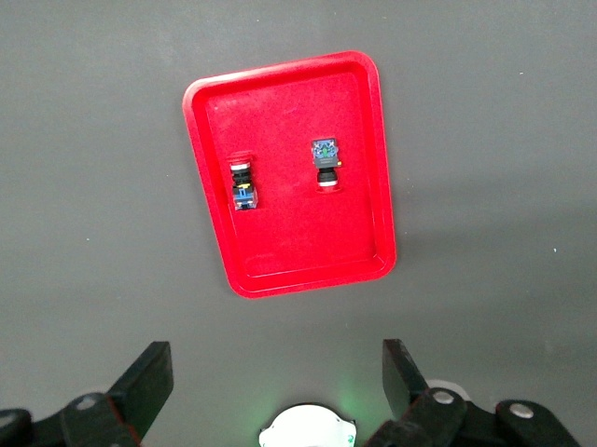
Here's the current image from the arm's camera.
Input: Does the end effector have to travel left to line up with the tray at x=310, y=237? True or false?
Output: False
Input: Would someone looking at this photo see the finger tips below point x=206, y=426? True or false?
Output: False
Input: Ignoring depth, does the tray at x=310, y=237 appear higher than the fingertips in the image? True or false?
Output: True
